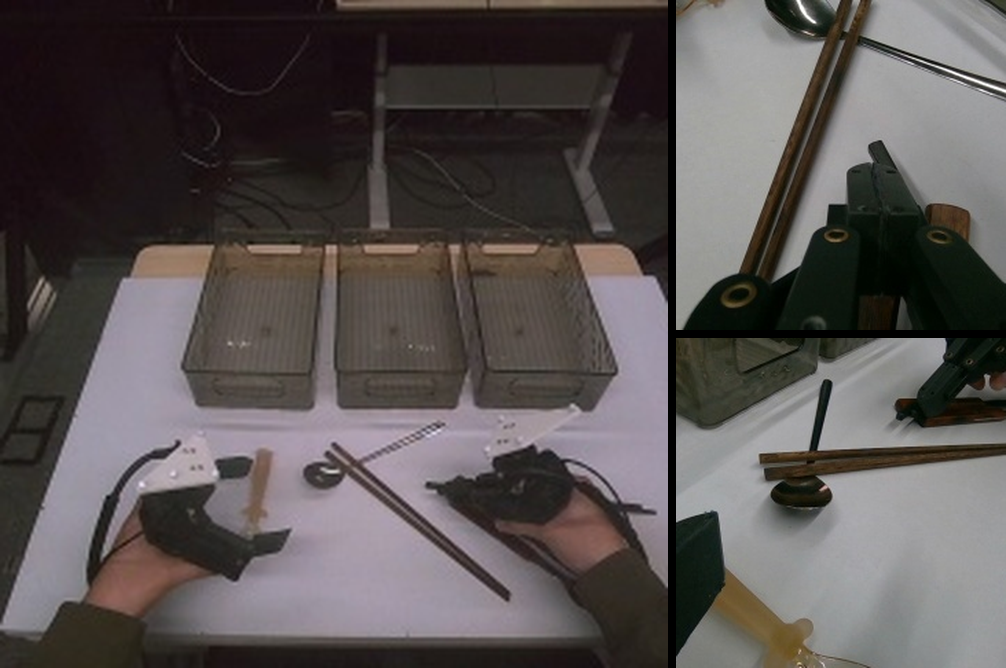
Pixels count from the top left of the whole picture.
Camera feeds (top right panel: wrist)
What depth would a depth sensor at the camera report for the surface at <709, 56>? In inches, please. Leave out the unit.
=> 7.6
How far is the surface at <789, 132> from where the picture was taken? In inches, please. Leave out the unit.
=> 6.0
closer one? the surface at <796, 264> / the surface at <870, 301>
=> surface at <870, 301>
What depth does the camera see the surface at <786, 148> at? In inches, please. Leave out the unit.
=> 5.5
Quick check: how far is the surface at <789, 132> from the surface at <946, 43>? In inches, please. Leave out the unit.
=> 3.9
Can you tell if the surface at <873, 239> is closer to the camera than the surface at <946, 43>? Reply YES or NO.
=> YES
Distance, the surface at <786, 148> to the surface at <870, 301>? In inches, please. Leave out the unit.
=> 3.2
